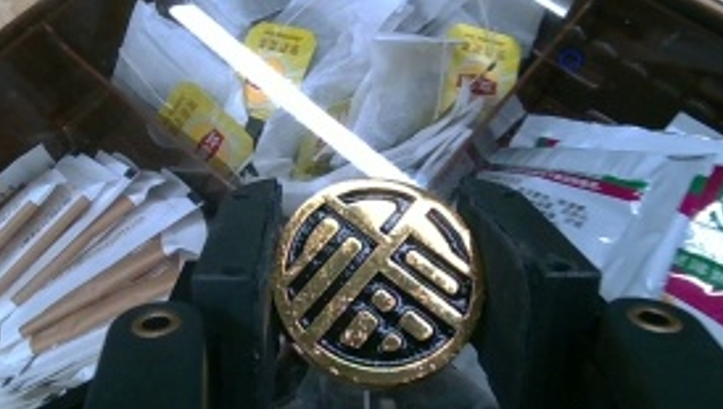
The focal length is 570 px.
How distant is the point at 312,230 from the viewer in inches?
3.63

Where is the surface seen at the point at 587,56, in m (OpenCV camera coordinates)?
(0.078, -0.051, 0.202)

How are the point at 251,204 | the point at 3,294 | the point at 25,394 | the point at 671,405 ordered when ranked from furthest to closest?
the point at 3,294 > the point at 25,394 > the point at 251,204 > the point at 671,405

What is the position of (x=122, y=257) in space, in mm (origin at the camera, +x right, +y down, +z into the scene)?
(-68, 15, 158)

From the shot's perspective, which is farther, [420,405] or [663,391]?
[420,405]

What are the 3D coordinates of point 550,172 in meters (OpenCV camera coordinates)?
(0.058, -0.010, 0.181)

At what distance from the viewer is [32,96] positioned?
0.575 feet

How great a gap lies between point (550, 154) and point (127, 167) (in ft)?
0.45

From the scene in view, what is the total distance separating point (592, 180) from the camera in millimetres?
171

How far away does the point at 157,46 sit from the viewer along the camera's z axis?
0.587 feet

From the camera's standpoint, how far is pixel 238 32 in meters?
0.19

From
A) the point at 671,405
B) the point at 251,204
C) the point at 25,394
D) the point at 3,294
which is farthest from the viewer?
the point at 3,294

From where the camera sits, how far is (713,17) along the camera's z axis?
169 mm

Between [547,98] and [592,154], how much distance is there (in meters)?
0.04

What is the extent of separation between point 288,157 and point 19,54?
90mm

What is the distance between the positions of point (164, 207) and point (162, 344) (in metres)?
0.11

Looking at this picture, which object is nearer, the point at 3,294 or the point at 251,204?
the point at 251,204

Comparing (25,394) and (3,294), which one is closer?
(25,394)

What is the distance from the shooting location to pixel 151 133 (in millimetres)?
168

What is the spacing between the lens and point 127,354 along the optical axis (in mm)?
61

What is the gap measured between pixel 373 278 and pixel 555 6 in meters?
0.14

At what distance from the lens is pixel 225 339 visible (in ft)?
0.24

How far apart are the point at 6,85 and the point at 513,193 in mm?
156
